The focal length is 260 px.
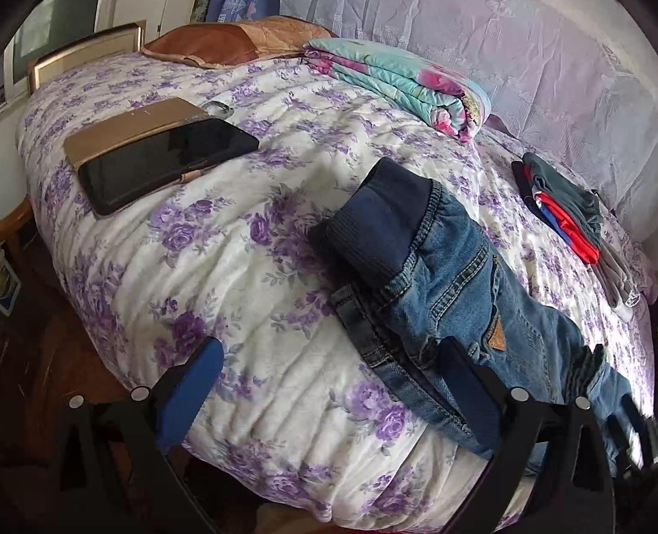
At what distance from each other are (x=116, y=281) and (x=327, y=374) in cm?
13.1

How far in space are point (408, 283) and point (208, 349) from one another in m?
0.09

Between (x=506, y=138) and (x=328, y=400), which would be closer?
(x=328, y=400)

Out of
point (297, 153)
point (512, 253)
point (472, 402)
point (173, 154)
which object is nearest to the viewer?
point (472, 402)

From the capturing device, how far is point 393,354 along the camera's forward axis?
120mm

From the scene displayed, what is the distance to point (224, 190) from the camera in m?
0.16

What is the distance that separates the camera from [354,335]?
0.13 metres

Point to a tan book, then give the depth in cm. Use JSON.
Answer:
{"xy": [130, 124], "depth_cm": 18.5}

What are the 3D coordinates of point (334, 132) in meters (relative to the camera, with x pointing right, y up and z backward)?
(0.006, 0.157, -0.278)

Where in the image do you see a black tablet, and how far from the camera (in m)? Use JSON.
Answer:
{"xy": [160, 167], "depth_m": 0.160}

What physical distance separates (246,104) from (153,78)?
22.9 centimetres

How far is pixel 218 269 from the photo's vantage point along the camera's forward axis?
0.431ft

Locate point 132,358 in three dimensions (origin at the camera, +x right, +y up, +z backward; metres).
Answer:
(-0.111, -0.052, -0.110)

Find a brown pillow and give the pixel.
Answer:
[228,43]

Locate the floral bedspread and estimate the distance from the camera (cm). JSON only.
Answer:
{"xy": [245, 260], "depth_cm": 13.9}

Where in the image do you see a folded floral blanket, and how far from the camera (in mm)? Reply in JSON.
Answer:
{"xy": [399, 81], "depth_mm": 435}

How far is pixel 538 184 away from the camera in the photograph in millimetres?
379

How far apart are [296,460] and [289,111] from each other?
1.163 ft

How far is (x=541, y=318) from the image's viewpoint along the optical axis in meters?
0.18

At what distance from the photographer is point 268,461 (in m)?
0.10

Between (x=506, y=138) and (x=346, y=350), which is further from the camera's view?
(x=506, y=138)

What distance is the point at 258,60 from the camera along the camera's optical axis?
0.41 meters
